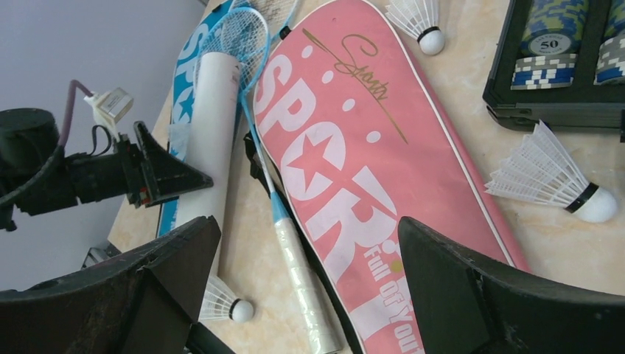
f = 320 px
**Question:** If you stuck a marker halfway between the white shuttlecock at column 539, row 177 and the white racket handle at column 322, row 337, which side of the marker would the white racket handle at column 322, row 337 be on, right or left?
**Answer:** left

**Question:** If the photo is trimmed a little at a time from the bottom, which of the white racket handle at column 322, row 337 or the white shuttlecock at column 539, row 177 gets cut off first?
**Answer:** the white racket handle

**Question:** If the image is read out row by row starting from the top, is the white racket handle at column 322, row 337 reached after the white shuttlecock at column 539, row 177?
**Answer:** yes

